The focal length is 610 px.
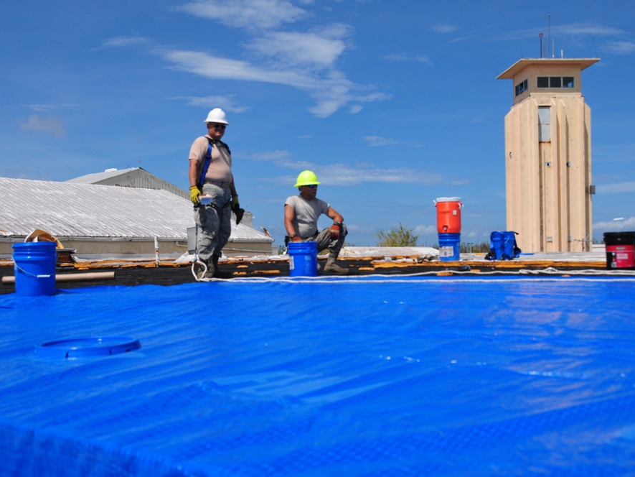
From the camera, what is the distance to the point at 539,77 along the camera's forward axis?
20630mm

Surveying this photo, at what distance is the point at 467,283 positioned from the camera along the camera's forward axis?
5.05m

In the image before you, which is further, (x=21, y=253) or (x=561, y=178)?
(x=561, y=178)

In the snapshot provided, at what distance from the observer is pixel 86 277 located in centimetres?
593

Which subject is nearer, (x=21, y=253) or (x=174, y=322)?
(x=174, y=322)

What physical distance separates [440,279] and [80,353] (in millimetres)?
3841

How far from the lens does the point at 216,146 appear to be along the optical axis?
6468mm

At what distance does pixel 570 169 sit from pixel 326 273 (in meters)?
16.8

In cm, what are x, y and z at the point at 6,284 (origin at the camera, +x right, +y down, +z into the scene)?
(-299, 44, 592)

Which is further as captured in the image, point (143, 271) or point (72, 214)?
point (72, 214)

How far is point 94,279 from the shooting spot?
6.22m

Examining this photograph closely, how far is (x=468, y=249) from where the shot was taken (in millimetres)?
19983

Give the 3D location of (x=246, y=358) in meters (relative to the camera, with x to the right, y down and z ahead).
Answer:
(-0.25, 0.41, 2.12)

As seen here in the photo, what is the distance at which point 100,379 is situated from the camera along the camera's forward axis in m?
1.84

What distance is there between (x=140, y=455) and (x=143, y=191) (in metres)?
26.7

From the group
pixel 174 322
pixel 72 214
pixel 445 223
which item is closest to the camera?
pixel 174 322

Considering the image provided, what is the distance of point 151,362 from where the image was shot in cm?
208

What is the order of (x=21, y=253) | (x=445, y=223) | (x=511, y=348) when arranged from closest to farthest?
(x=511, y=348)
(x=21, y=253)
(x=445, y=223)

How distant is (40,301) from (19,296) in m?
0.47

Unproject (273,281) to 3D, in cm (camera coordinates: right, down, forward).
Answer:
(-40, 39, 557)

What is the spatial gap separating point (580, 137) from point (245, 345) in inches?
815

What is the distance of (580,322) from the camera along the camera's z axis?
272 centimetres

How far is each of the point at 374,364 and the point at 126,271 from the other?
275 inches
